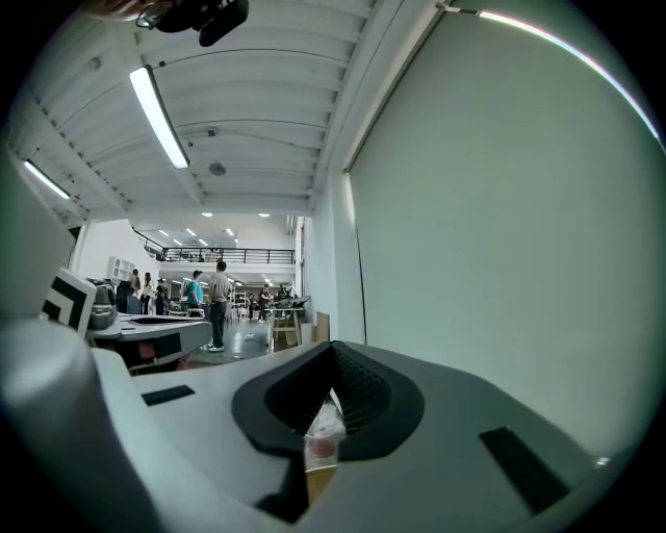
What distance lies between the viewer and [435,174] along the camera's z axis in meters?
0.602

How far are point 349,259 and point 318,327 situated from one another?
1.059m

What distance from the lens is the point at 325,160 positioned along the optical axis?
1.630 m

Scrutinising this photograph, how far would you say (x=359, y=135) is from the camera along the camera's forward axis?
1181 millimetres

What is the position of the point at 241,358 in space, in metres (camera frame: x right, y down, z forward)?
(-1.348, 1.446, 2.022)

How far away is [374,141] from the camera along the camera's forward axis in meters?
1.090

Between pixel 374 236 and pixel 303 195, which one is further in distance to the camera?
pixel 303 195

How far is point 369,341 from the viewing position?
119.6 cm

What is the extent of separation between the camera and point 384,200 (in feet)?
3.382

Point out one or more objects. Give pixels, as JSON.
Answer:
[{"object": "strip light", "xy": [159, 117]}]

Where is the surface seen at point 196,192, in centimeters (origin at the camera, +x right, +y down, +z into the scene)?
(-201.7, -109.5, 182.7)

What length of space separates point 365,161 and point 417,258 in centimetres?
103.8

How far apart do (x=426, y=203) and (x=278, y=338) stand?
11.212ft

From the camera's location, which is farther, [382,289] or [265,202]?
[265,202]

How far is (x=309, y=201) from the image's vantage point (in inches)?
98.35

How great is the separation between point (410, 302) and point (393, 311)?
0.543 ft

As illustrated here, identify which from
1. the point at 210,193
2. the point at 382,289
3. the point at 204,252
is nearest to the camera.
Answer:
the point at 382,289

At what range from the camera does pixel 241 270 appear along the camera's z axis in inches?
161.16
